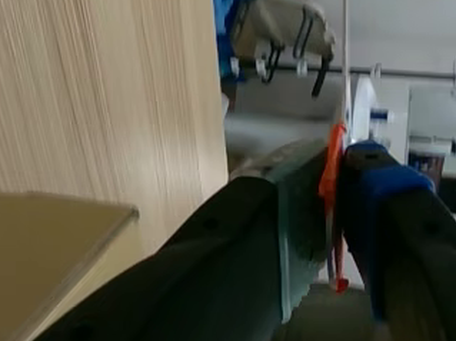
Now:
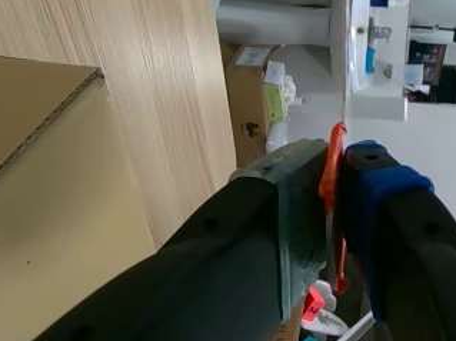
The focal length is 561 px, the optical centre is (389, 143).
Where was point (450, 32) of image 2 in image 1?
[448, 143]
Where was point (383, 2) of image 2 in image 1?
[383, 115]
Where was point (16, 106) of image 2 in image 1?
[62, 242]
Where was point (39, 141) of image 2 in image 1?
[81, 275]
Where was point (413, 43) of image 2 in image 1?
[412, 155]
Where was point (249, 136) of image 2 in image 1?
hidden
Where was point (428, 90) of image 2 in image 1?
hidden
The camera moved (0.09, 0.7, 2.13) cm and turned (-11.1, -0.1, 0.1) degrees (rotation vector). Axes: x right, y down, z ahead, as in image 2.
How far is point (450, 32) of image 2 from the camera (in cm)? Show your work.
Match in image 1: (448, 143)
Lens distortion: small
With the camera's turn undone = (448, 143) rotated by (11.1, 0.1, -0.1) degrees = (450, 33)
Shift in y = 33 - 32 = 1 px, too small to triangulate
Estimated depth ~ 270.8 cm
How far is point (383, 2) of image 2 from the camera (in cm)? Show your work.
Match in image 1: (383, 115)
Lens distortion: small
With the camera's turn undone = (383, 115) rotated by (11.1, 0.1, -0.1) degrees = (384, 4)
Shift in y = 4 - 2 = 2 px, too small to triangulate
Estimated depth ~ 246.4 cm
